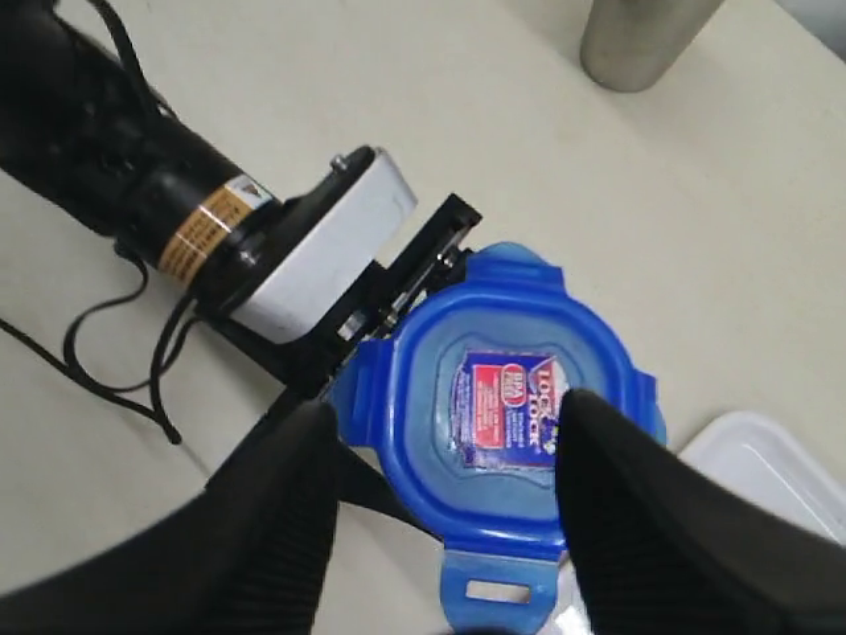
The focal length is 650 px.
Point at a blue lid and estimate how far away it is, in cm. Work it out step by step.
Location: (454, 400)
Endpoints: (415, 514), (623, 347)
Apparent size = √((623 − 415)² + (514 − 347)²) = 267 px
Real size ≈ 8.2 cm
Depth = focal length × real size ÷ apparent size = 650 × 8.2 ÷ 267 = 20.0 cm
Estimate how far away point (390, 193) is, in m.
0.22
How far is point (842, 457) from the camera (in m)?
0.40
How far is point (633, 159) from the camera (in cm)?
43.9
